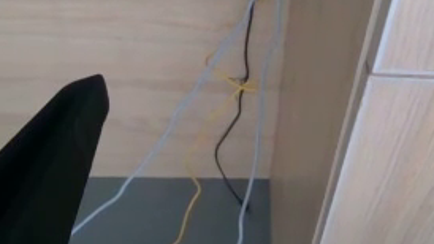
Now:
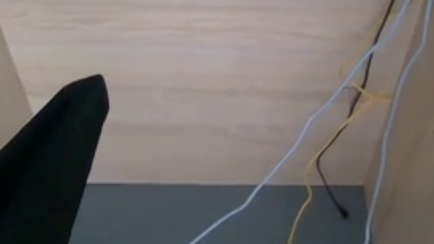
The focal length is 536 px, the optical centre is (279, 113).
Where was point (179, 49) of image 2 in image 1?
[53, 38]
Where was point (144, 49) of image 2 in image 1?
[17, 38]
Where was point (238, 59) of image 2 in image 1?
[114, 49]
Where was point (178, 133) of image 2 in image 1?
hidden
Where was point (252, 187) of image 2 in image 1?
[155, 180]
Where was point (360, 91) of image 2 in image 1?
[244, 82]
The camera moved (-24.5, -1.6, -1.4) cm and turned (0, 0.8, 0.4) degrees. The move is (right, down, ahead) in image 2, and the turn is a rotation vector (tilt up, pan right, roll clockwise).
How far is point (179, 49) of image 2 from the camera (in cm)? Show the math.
Same point in image 1: (53, 38)
Lens distortion: small
With the camera's turn undone = (53, 38) rotated by (0, -0.8, -0.4) degrees = (44, 39)
Parallax in x = 44 - 179 = -135 px
Pixels from centre = 44 - 279 = -235 px
Depth = (focal length · move right - pixels from centre · move ahead) / parallax = (536 · (-24.5) - (-235) · (-1.4)) / (-135) = (-13132 - 329) / (-135) = -13461 / (-135) = 99.7 cm
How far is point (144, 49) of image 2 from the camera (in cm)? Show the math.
Same point in image 1: (17, 38)
Lens distortion: small
With the camera's turn undone = (17, 38) rotated by (0, -0.8, -0.4) degrees = (7, 39)
Parallax in x = 7 - 144 = -137 px
Pixels from centre = 7 - 279 = -272 px
Depth = (focal length · move right - pixels from centre · move ahead) / parallax = (536 · (-24.5) - (-272) · (-1.4)) / (-137) = (-13132 - 380.8) / (-137) = -13512.8 / (-137) = 98.6 cm
